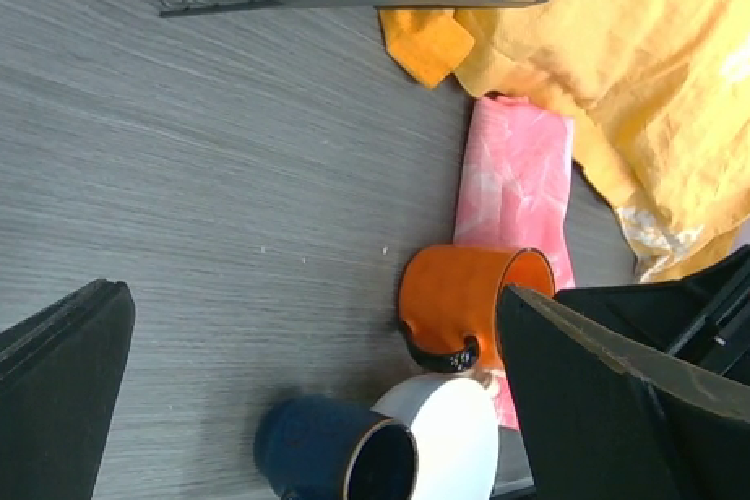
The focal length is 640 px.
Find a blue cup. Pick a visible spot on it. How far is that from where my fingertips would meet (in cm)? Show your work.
Where the fingertips would meet: pixel (313, 292), depth ≈ 14.9 cm
Blue cup: pixel (335, 458), depth ≈ 33.2 cm
Ahead = object depth − fingertip depth = 33.2 − 14.9 = 18.3 cm
Right of the fingertips ≈ 0.7 cm
Down from the fingertips ≈ 10.9 cm
Straight-line distance = √(ahead² + right² + down²) = √(18.3² + 0.7² + 10.9²) = 21.3 cm
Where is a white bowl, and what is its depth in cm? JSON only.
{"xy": [447, 413], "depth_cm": 41.6}
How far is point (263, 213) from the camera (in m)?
0.38
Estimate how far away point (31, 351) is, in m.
0.10
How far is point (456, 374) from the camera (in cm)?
42.5
